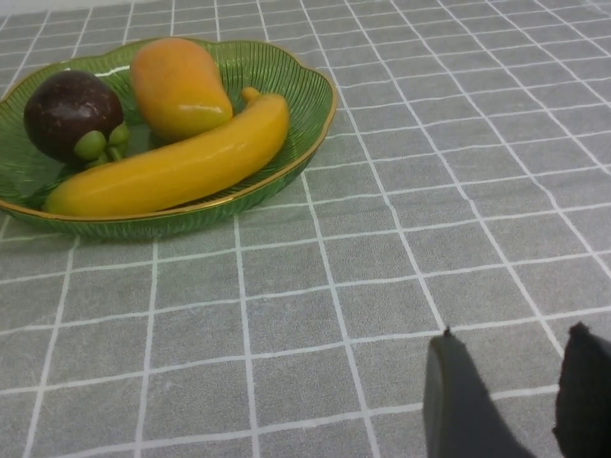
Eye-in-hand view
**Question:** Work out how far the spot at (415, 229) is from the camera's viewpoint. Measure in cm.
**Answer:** That's 34.3 centimeters.

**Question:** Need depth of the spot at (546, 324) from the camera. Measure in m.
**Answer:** Close to 0.284 meters.

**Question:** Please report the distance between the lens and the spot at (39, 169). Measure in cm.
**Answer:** I'd say 39.9 centimeters.

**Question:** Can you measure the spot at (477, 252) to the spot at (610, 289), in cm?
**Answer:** Approximately 6.7 centimeters.

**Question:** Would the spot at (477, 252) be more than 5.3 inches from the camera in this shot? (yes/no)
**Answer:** Yes

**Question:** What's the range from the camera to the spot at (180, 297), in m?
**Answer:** I'd estimate 0.307 meters.

